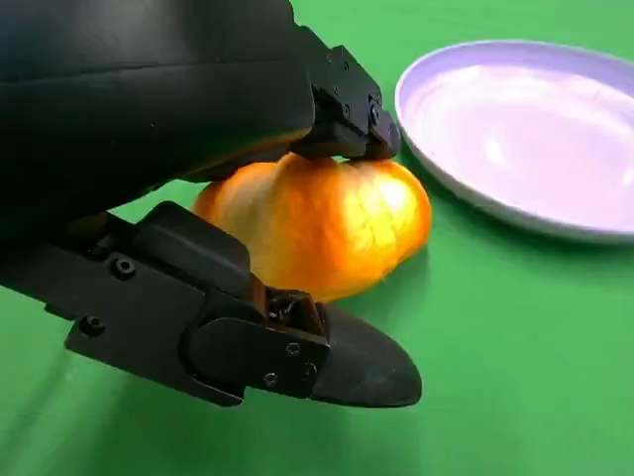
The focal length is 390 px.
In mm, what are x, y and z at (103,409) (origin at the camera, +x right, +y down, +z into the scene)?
(-80, 62, 141)

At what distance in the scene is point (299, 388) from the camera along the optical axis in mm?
82

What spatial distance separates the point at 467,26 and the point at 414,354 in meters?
0.340

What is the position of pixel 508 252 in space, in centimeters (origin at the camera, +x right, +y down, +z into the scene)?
(9.0, 0.6, 18.8)

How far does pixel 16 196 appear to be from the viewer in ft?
0.180

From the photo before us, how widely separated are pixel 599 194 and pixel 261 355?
21.6 centimetres

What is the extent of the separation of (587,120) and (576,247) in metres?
0.118

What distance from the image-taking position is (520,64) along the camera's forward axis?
293 mm

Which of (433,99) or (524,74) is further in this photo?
(524,74)

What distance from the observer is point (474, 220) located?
202mm

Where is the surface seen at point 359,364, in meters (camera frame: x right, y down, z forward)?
(0.008, 0.027, 0.086)

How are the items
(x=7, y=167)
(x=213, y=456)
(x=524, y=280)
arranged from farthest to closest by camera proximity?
(x=524, y=280) → (x=213, y=456) → (x=7, y=167)

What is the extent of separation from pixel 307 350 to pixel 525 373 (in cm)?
11.1

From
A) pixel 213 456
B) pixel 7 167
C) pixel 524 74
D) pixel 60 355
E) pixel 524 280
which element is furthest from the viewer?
pixel 524 74

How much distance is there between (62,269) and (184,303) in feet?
0.071

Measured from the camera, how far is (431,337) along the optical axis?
0.524 ft

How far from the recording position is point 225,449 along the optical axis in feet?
0.434

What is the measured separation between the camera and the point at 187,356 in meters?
0.077

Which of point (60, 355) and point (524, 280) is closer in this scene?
point (60, 355)

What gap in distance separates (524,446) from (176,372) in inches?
4.80

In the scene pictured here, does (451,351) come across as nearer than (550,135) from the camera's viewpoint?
Yes

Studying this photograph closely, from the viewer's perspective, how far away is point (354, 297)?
0.172 meters

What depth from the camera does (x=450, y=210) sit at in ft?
0.678
